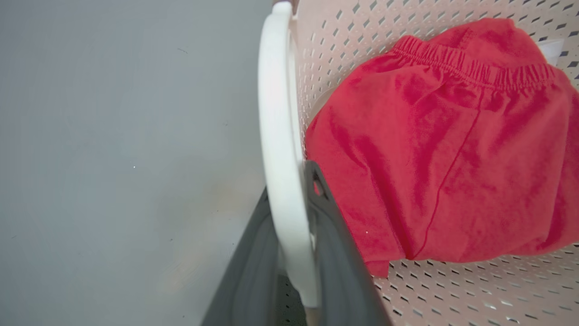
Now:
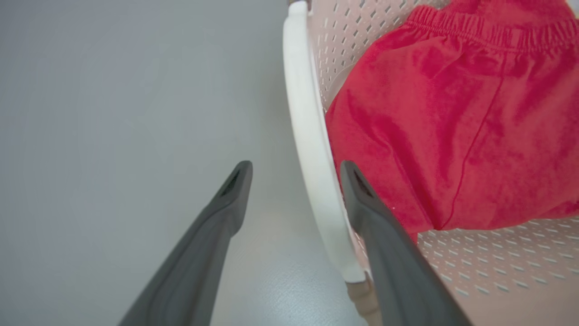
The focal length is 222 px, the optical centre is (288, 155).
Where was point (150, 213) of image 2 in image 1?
[156, 24]
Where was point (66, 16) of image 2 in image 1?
out of view
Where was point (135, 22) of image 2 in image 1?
out of view
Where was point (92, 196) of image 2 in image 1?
[113, 13]
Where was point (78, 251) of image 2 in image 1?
[99, 51]
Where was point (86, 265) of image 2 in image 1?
[104, 61]
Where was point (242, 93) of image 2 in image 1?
out of view
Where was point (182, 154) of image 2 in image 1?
out of view
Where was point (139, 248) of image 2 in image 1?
[146, 47]
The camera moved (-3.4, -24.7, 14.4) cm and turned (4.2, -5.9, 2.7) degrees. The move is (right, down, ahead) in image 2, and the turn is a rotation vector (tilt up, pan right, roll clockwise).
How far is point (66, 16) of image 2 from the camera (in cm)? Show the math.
In image 1: out of view, so can't triangulate
Depth by eye: about 26.8 cm
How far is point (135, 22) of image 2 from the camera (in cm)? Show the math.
In image 1: out of view, so can't triangulate
Depth by eye: about 25.9 cm
